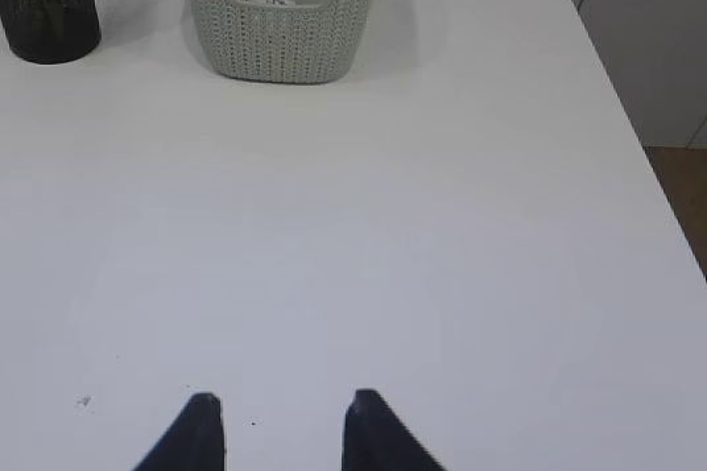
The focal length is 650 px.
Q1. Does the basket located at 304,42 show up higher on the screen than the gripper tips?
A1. Yes.

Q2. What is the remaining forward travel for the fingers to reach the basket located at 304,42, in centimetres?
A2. Approximately 43.6 cm.

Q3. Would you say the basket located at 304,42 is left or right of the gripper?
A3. Hmm, right.

